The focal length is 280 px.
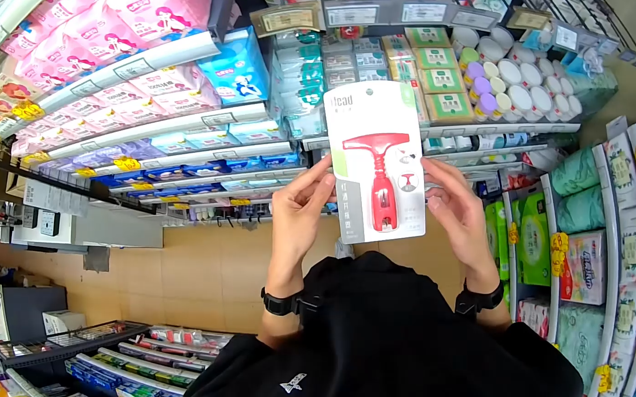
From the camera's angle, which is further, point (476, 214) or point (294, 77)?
point (294, 77)

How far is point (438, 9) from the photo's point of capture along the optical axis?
0.27m

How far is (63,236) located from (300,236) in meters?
1.37

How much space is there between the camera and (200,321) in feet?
5.21

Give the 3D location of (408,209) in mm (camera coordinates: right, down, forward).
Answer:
(129, 17, 390)

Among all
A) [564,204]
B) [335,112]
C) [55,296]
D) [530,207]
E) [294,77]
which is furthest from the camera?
[55,296]

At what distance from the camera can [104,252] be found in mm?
1782

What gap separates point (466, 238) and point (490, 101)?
423mm

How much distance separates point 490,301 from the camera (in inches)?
13.85

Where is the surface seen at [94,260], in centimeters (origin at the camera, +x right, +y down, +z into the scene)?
(-190.0, 55.2, 181.6)

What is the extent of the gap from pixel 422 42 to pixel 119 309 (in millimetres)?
2415

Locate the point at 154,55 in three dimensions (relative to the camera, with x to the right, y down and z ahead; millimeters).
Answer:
(-210, -187, 289)

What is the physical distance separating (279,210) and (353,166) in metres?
0.11

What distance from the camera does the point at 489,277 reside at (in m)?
0.34

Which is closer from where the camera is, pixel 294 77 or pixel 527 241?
pixel 294 77

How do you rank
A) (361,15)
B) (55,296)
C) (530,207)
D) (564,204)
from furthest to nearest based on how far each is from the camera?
(55,296), (530,207), (564,204), (361,15)

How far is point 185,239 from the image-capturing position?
5.511 feet

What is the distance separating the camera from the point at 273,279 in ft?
1.27

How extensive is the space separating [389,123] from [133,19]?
1.136ft

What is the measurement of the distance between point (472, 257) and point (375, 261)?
0.30 metres

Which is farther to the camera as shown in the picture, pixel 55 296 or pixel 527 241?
pixel 55 296

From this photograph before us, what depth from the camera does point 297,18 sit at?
29.1cm

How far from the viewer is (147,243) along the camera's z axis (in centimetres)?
176.7
